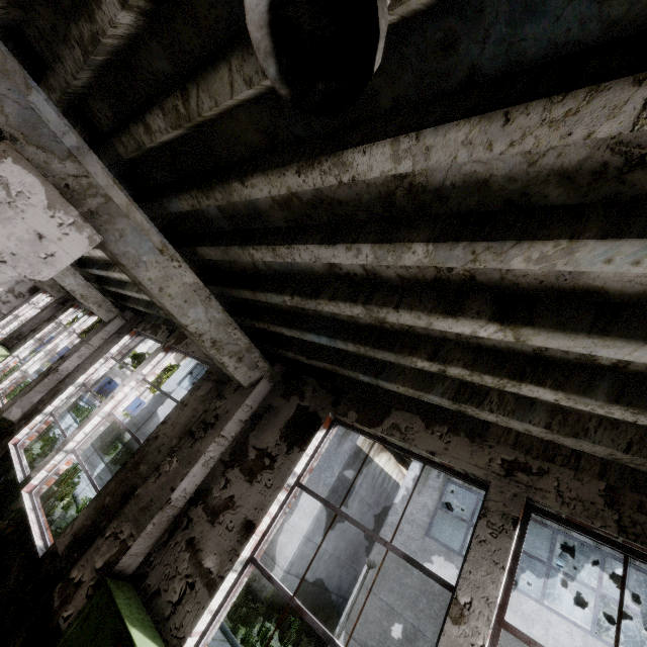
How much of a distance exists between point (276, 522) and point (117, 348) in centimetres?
637

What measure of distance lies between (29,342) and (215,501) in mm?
11348

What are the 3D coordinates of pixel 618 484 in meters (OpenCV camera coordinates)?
(2.09, 1.14, 2.29)

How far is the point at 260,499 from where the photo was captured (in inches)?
132

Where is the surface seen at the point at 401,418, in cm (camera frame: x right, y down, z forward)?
(81, 97, 334)

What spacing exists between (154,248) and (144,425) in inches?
891

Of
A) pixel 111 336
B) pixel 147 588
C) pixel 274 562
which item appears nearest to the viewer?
pixel 147 588

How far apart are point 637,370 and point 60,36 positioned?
13.9ft

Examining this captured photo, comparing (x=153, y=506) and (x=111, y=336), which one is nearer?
(x=153, y=506)

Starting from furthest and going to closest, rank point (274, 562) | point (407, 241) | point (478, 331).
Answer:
point (274, 562), point (478, 331), point (407, 241)

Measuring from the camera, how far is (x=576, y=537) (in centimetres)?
947

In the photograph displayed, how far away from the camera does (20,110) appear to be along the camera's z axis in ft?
7.55

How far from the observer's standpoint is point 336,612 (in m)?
15.4

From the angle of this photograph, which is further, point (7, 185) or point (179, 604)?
point (179, 604)

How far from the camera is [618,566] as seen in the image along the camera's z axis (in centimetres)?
1384

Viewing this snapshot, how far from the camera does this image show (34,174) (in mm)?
2367

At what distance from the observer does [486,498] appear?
8.39ft

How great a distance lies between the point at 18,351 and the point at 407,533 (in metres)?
14.5

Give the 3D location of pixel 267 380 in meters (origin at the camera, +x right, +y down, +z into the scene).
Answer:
(-0.76, 0.77, 4.36)

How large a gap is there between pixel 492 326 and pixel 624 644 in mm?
27406

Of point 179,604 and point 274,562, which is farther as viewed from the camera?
point 274,562

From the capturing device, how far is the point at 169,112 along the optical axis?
199 centimetres

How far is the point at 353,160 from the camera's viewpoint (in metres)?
1.53
